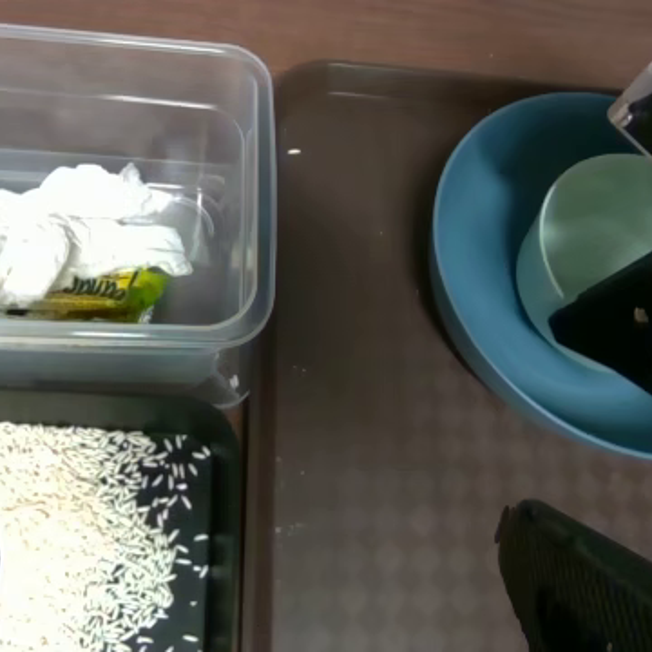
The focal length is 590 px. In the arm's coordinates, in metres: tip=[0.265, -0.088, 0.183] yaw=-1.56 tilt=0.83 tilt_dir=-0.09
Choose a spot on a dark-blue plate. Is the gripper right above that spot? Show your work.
Dark-blue plate: at (484, 272)
Spot straight below the gripper: (192, 546)
Gap right in the picture: about 0.155 m
Gap up in the picture: about 0.144 m
Picture right, in the arm's axes = (cos(yaw), sin(yaw)) = (cos(-1.56), sin(-1.56)) = (0.011, -1.000)
Picture up, in the arm's axes = (-sin(yaw), cos(yaw)) = (1.000, 0.011)
Move = gap right * picture right + gap up * picture up = 0.155 * (0.011, -1.000) + 0.144 * (1.000, 0.011) = (0.146, -0.153) m
Target = tip + move = (0.265, -0.088) + (0.146, -0.153) = (0.411, -0.241) m
Length of the move = sqrt(0.146^2 + (-0.153)^2) = 0.211 m
Lined up (within 0.02 m)? 0.211 >= 0.02, so no
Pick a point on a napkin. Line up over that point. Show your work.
Napkin: at (51, 229)
Spot straight below the gripper: (192, 546)
Gap right in the picture: about -0.071 m
Gap up in the picture: about 0.132 m
Picture right, in the arm's axes = (cos(yaw), sin(yaw)) = (cos(-1.56), sin(-1.56)) = (0.011, -1.000)
Picture up, in the arm's axes = (-sin(yaw), cos(yaw)) = (1.000, 0.011)
Move = gap right * picture right + gap up * picture up = -0.071 * (0.011, -1.000) + 0.132 * (1.000, 0.011) = (0.131, 0.072) m
Target = tip + move = (0.265, -0.088) + (0.131, 0.072) = (0.396, -0.016) m
Length of the move = sqrt(0.131^2 + 0.072^2) = 0.149 m
Lined up before the move (within 0.02 m)? 0.149 >= 0.02, so no
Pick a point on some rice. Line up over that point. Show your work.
Rice: at (22, 508)
Spot straight below the gripper: (192, 546)
Gap right in the picture: about -0.079 m
Gap up in the picture: about 0.015 m
Picture right, in the arm's axes = (cos(yaw), sin(yaw)) = (cos(-1.56), sin(-1.56)) = (0.011, -1.000)
Picture up, in the arm's axes = (-sin(yaw), cos(yaw)) = (1.000, 0.011)
Move = gap right * picture right + gap up * picture up = -0.079 * (0.011, -1.000) + 0.015 * (1.000, 0.011) = (0.014, 0.079) m
Target = tip + move = (0.265, -0.088) + (0.014, 0.079) = (0.279, -0.009) m
Length of the move = sqrt(0.014^2 + 0.079^2) = 0.080 m
Lined up before the move (within 0.02 m)? 0.080 >= 0.02, so no
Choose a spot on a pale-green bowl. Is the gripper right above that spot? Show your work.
Pale-green bowl: at (611, 229)
Spot straight below the gripper: (192, 546)
Gap right in the picture: about 0.222 m
Gap up in the picture: about 0.167 m
Picture right, in the arm's axes = (cos(yaw), sin(yaw)) = (cos(-1.56), sin(-1.56)) = (0.011, -1.000)
Picture up, in the arm's axes = (-sin(yaw), cos(yaw)) = (1.000, 0.011)
Move = gap right * picture right + gap up * picture up = 0.222 * (0.011, -1.000) + 0.167 * (1.000, 0.011) = (0.169, -0.220) m
Target = tip + move = (0.265, -0.088) + (0.169, -0.220) = (0.434, -0.308) m
Length of the move = sqrt(0.169^2 + (-0.220)^2) = 0.277 m
Lined up (within 0.02 m)? 0.277 >= 0.02, so no
